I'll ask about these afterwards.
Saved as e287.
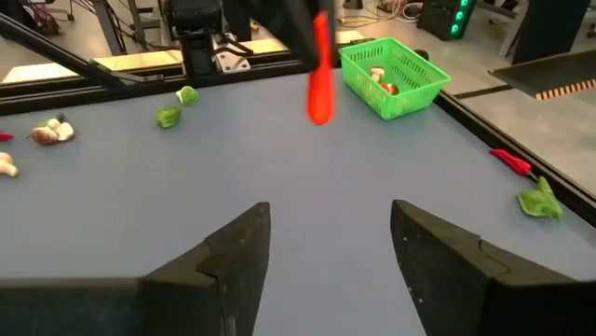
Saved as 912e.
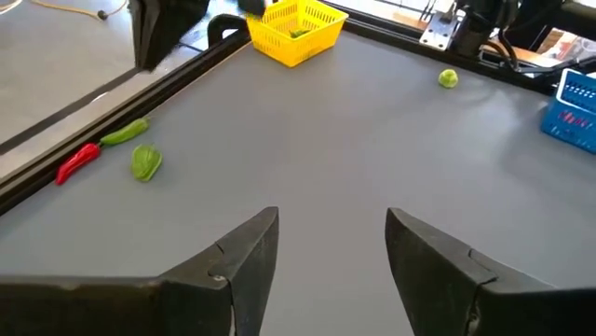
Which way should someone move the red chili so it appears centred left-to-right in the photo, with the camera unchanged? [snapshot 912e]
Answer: Right.
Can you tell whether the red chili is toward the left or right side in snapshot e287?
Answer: Right.
